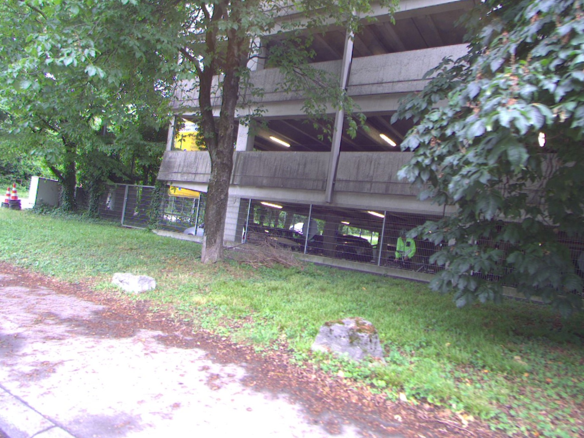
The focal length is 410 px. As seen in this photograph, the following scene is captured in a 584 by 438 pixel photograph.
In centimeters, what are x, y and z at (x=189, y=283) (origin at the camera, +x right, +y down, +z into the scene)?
(-182, 111, 734)

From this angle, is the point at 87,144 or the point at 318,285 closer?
the point at 318,285

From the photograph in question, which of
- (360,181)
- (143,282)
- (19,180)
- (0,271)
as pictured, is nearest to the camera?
(143,282)

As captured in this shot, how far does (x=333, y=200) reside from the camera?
1274cm

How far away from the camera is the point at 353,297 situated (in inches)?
274

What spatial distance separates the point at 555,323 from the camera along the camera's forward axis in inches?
268

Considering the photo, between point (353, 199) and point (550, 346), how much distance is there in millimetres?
7657

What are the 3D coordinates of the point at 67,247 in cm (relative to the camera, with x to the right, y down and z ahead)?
(-555, 67, 1034)

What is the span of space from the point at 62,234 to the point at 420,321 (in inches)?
448

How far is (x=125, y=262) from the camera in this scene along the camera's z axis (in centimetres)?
872

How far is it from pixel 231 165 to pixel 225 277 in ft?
8.37

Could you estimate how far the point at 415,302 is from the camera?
7.15 m

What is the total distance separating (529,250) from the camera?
458 cm

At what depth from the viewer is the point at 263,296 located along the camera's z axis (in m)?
6.59

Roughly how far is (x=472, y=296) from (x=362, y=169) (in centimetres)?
770

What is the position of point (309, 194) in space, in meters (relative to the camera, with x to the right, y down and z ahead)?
(0.56, -0.77, 13.29)

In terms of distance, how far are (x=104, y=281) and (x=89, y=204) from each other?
574 inches

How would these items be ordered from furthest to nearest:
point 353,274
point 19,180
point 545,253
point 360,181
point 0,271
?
point 19,180 → point 360,181 → point 353,274 → point 0,271 → point 545,253

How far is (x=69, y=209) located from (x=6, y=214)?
146 inches

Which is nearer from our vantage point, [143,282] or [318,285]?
[143,282]

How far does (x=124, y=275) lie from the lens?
761 cm

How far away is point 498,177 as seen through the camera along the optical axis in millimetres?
3430

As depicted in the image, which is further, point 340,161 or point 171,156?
point 171,156
